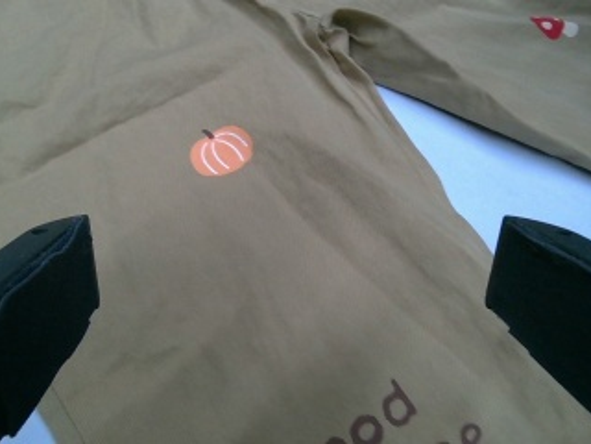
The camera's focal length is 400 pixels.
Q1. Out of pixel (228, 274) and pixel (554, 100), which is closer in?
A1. Pixel (228, 274)

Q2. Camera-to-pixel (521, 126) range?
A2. 20.6 centimetres

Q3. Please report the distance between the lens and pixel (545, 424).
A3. 13.5 centimetres

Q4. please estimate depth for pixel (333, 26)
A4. 21.3 centimetres

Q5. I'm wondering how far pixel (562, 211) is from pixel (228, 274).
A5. 14.7 centimetres

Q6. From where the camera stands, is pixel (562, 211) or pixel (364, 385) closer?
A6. Pixel (364, 385)

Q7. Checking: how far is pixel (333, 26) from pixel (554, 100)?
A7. 12.3 centimetres

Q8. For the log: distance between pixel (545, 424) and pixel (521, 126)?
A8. 13.6 centimetres

